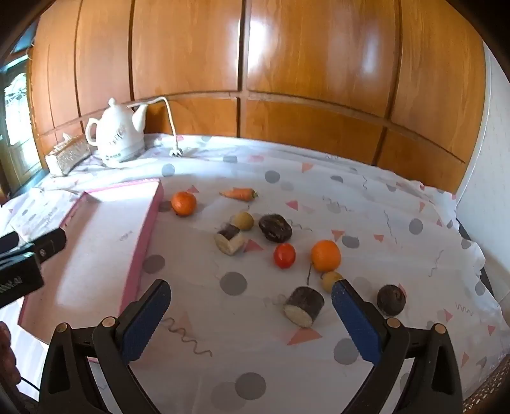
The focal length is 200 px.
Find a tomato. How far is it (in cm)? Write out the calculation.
Pixel: (284, 255)
Opposite edges: (284, 243), (284, 268)
Size in pixels = 268 - 243 = 25 px
True size ≈ 3.0 cm
Depth = focal length * true size / size in pixels = 200 * 3.0 / 25 = 24.0 cm
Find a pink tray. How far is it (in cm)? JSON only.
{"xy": [92, 279], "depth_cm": 18.4}
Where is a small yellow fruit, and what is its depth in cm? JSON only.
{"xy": [330, 278], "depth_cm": 20.2}
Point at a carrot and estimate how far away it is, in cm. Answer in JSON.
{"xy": [245, 194], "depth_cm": 32.3}
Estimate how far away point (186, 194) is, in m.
0.281
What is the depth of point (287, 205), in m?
0.332
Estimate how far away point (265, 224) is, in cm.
25.5
